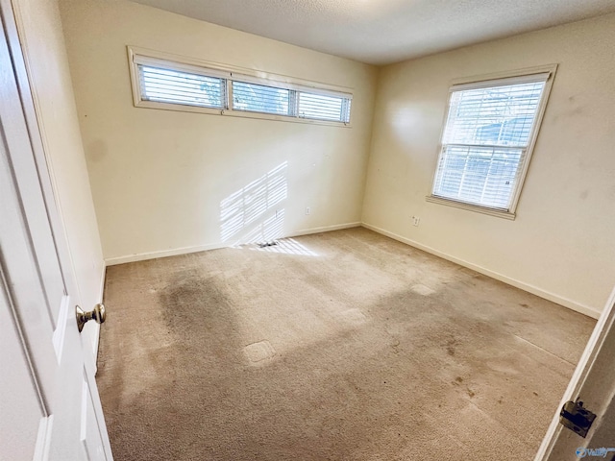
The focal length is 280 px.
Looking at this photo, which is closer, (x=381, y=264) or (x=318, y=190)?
(x=381, y=264)

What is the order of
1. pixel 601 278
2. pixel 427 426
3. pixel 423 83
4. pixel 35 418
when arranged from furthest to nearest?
1. pixel 423 83
2. pixel 601 278
3. pixel 427 426
4. pixel 35 418

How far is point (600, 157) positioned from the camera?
2393 mm

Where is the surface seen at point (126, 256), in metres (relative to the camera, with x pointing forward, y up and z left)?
(3.07, -0.29, 2.01)

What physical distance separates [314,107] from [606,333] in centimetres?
391

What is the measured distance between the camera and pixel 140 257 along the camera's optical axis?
3150mm

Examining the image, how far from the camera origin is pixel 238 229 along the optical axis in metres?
3.71

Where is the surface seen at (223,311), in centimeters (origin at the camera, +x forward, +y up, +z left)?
(230, -68, 70)

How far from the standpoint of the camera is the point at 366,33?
9.62ft

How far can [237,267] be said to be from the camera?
312 centimetres

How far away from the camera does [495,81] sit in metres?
2.96

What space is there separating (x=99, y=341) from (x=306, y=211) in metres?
2.97

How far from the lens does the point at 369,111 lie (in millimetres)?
4379

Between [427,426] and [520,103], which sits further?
[520,103]

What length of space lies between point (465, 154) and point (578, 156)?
3.38 ft

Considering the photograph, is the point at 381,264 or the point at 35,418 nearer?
the point at 35,418

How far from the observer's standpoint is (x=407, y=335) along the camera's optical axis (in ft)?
7.02

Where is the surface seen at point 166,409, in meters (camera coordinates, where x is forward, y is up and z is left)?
(1.45, -0.94, 0.74)

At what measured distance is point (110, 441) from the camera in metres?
1.27

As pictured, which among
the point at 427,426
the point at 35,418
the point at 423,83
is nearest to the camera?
the point at 35,418

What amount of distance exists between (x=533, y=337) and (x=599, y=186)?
4.77 ft

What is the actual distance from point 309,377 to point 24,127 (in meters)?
1.70

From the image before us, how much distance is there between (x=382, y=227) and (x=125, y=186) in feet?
11.8
